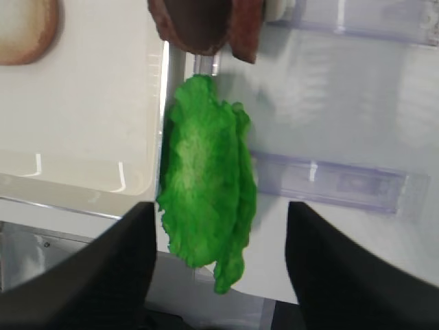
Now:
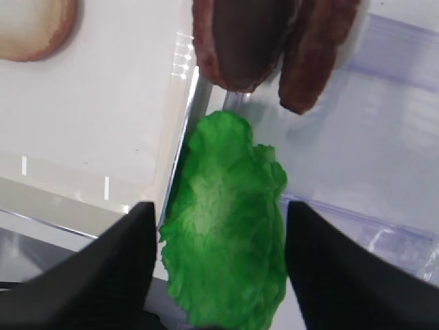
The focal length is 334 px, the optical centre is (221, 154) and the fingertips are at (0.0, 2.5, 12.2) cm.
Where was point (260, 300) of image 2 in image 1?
[237, 219]
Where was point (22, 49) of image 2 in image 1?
[15, 52]
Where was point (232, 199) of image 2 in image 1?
[207, 146]
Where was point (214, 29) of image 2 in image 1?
out of view
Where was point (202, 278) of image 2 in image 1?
[195, 225]
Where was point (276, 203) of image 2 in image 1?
[241, 137]
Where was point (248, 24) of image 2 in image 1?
out of view
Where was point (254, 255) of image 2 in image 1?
[227, 183]
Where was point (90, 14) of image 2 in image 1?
[71, 14]
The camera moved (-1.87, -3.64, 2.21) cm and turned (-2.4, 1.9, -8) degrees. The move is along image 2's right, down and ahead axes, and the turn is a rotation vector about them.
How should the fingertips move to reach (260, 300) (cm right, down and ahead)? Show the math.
Match in image 1: (237, 219)
Lens distortion: small
Corrected for the turn = (237, 219) rotated by (2.4, -1.9, 8) degrees = (218, 205)
Parallax in y = 205 - 300 = -95 px
Pixels from centre = 205 - 154 = 51 px
Depth = (focal length × move down - pixels from centre × move ahead) / parallax = (334 × (-3.64) - 51 × 2.21) / (-95) = (-1215.76 - 112.71) / (-95) = -1328.47 / (-95) = 14.0 cm
Right of the camera = (x - centre x) × depth / focal length = (260 - 221) × 14.0 / 334 = 1.6 cm
Down from the camera = (y - centre y) × depth / focal length = (300 - 154) × 14.0 / 334 = 6.1 cm
Offset = (right, down, depth) - fingertips = (1.6, 6.1, 14.0) - (0.0, 2.5, 12.2) = (1.6, 3.6, 1.8) cm
Between the fingers? no
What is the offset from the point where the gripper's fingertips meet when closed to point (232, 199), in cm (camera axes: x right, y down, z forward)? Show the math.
Match in image 1: (207, 146)
Lens distortion: small
Corrected for the turn = (207, 146) rotated by (2.4, -1.9, 8) degrees = (198, 129)
Parallax in y = 129 - 199 = -70 px
Pixels from centre = 129 - 154 = -25 px
Depth = (focal length × move down - pixels from centre × move ahead) / parallax = (334 × (-3.64) - (-25) × 2.21) / (-70) = (-1215.76 - (-55.25)) / (-70) = -1160.51 / (-70) = 16.6 cm
Right of the camera = (x - centre x) × depth / focal length = (232 - 221) × 16.6 / 334 = 0.5 cm
Down from the camera = (y - centre y) × depth / focal length = (199 - 154) × 16.6 / 334 = 2.2 cm
Offset = (right, down, depth) - fingertips = (0.5, 2.2, 16.6) - (0.0, 2.5, 12.2) = (0.5, -0.3, 4.4) cm
Between the fingers? no
